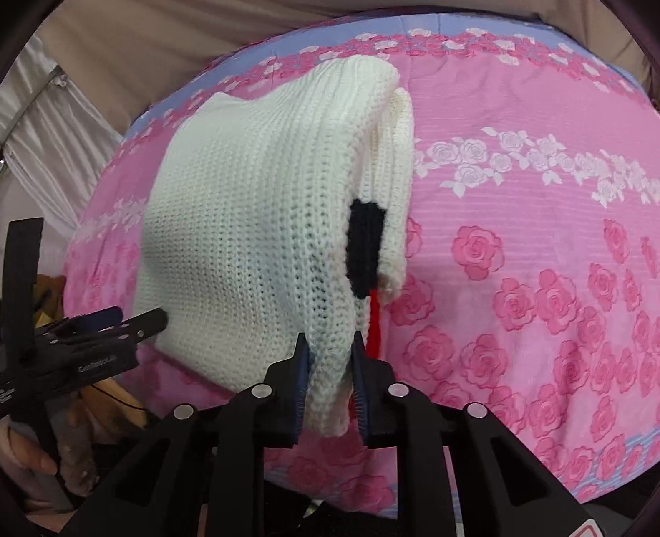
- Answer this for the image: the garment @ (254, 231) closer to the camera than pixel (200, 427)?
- No
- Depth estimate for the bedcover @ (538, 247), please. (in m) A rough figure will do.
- 0.13 m
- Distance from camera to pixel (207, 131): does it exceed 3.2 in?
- Yes
